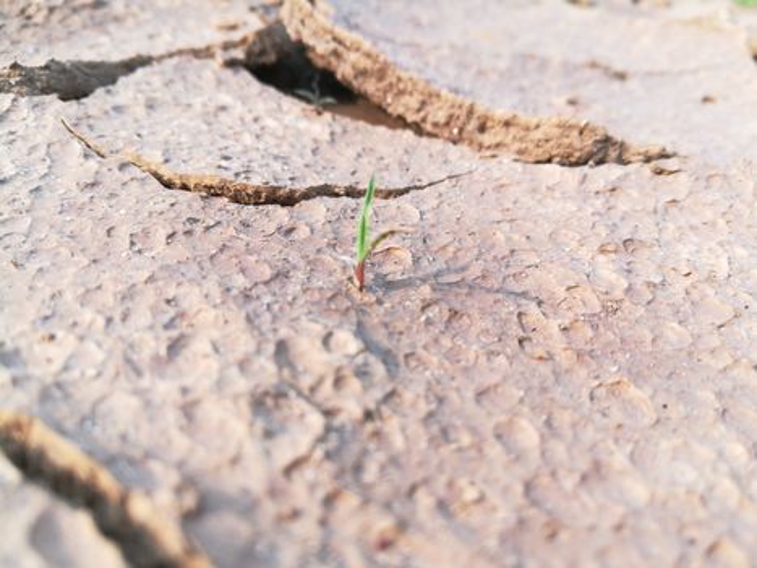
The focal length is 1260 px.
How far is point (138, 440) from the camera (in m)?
0.307
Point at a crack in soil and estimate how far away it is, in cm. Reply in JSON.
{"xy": [243, 187], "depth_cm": 39.9}
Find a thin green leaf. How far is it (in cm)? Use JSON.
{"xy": [363, 223], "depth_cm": 35.2}
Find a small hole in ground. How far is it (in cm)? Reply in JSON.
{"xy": [310, 80], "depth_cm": 51.3}
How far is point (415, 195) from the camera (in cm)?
41.5
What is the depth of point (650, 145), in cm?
44.8
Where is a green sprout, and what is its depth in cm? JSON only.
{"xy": [365, 236], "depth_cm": 35.8}
